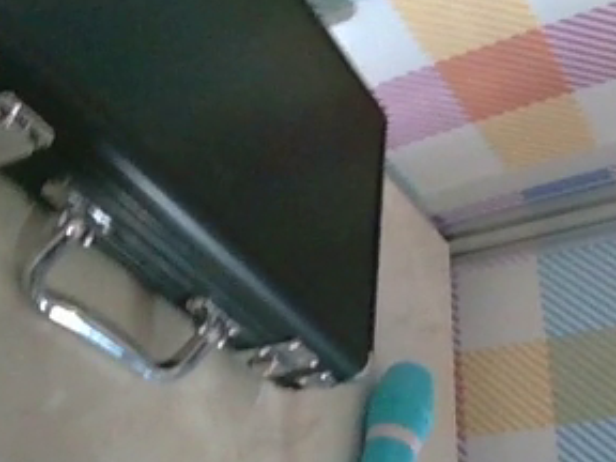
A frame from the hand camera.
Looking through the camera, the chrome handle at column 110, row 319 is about 39.5 cm away.
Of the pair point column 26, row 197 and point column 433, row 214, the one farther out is point column 433, row 214.
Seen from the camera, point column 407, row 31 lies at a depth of 63.0 cm.
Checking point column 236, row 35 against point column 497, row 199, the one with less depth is point column 236, row 35.
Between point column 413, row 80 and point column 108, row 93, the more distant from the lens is point column 413, row 80.
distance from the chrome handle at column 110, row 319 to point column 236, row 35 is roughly 15.0 cm
